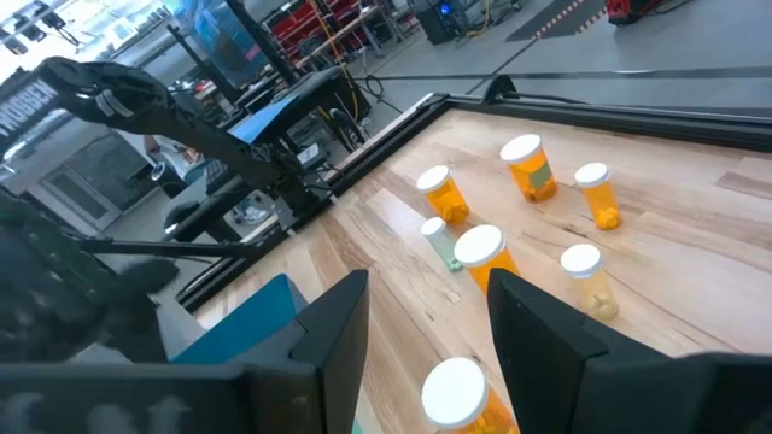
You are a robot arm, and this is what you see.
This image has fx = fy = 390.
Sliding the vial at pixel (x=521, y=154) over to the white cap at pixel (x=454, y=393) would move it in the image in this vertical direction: down.
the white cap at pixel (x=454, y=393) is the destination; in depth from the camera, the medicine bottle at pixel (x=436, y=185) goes closer
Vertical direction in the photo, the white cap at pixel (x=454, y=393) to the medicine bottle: up.
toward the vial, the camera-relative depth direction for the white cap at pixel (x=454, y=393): farther
